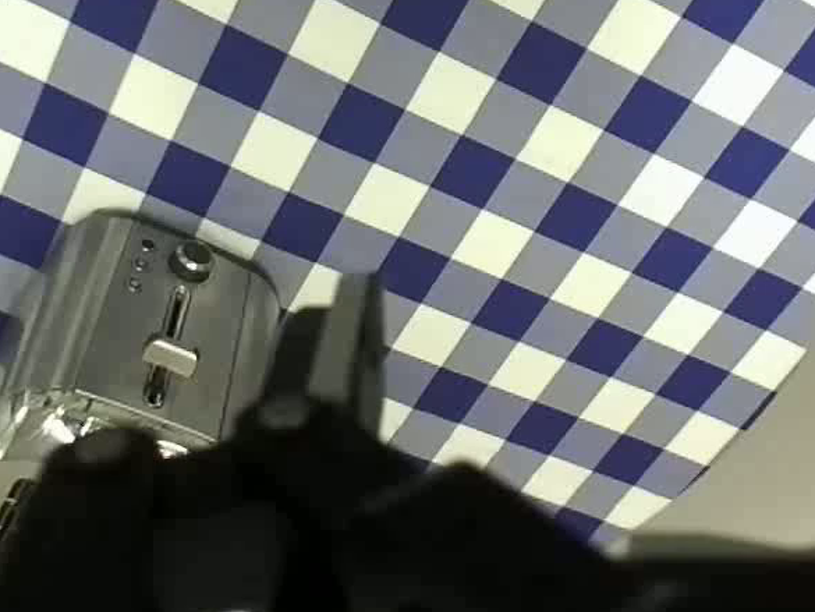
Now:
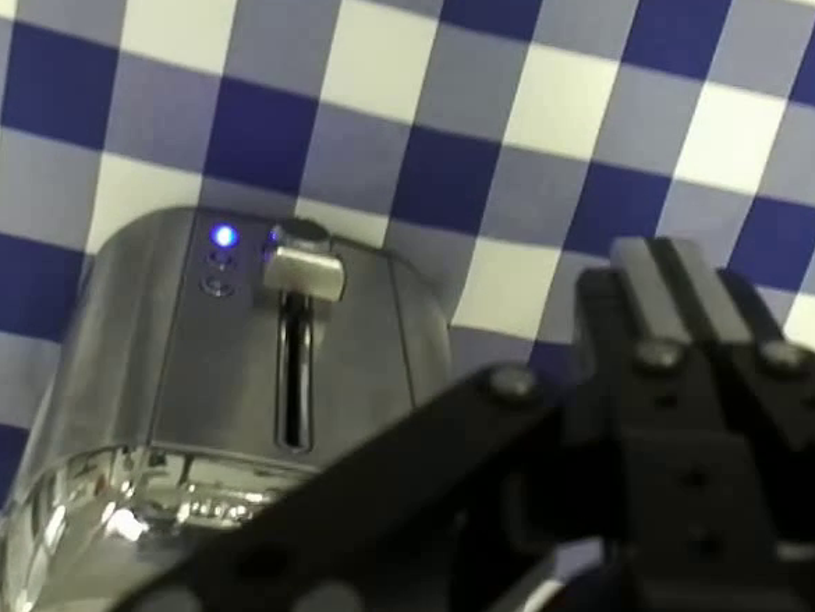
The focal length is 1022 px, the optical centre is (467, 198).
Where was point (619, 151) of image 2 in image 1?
[418, 236]
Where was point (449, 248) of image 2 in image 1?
[295, 266]
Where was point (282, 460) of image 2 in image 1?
[141, 410]
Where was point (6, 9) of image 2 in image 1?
[41, 76]
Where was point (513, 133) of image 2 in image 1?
[352, 211]
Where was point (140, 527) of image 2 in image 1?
[63, 430]
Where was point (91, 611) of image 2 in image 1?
[30, 466]
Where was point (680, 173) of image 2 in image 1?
[455, 257]
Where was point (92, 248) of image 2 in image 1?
[66, 220]
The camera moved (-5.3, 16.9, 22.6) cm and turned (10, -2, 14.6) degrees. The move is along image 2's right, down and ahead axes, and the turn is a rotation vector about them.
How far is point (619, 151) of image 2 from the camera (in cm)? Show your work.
Same point in image 1: (418, 236)
Lens distortion: small
Corrected for the turn = (418, 236) rotated by (-10, 2, -14.6) degrees = (487, 423)
Shift in y = 423 - 151 = 272 px
Pixels from centre = 423 - 198 = 225 px
Depth = (focal length * move down - pixels from centre * move ahead) / shift = (1022 * 16.9 - 225 * 22.6) / 272 = (17271.8 - 5085) / 272 = 12186.8 / 272 = 44.8 cm
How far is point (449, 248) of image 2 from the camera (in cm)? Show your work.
Same point in image 1: (295, 266)
Lens distortion: small
Corrected for the turn = (295, 266) rotated by (-10, 2, -14.6) degrees = (373, 485)
Shift in y = 485 - 248 = 237 px
Pixels from centre = 485 - 198 = 287 px
Depth = (focal length * move down - pixels from centre * move ahead) / shift = (1022 * 16.9 - 287 * 22.6) / 237 = (17271.8 - 6486.2) / 237 = 10785.6 / 237 = 45.5 cm
